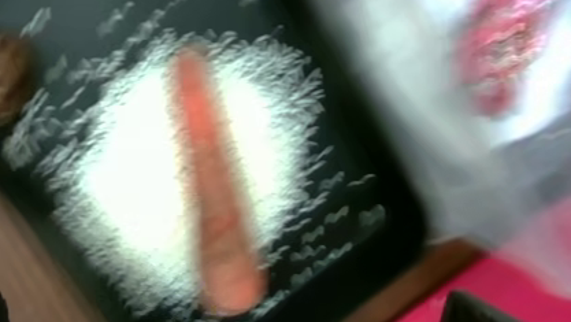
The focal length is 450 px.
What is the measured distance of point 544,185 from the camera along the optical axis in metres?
0.332

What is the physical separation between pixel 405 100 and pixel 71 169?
19.2 centimetres

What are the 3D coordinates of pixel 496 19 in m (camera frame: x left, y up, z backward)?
(-0.127, 0.086, -0.287)

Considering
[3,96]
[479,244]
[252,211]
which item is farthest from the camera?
[479,244]

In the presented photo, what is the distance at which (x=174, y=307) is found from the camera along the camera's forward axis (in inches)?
10.31

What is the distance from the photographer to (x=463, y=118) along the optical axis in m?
0.287

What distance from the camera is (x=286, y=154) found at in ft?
0.894

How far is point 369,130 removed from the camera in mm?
279

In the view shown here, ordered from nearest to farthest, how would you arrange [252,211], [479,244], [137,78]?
[137,78]
[252,211]
[479,244]

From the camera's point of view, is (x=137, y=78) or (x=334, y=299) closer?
(x=137, y=78)

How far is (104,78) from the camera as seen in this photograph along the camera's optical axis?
229 millimetres

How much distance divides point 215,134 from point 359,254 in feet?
0.424

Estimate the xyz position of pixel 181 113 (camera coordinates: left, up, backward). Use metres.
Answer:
(0.058, 0.026, -0.240)

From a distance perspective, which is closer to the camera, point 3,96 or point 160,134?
point 3,96

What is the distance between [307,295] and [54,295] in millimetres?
153

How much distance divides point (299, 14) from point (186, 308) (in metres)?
0.187

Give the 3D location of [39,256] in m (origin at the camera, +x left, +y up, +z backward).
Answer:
(0.138, -0.054, -0.233)

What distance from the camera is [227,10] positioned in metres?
0.248

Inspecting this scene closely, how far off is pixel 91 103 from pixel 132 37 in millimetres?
42

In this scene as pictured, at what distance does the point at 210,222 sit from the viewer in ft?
0.772

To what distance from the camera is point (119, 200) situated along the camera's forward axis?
0.240m

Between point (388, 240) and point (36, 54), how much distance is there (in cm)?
23.5

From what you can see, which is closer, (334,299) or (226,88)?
(226,88)
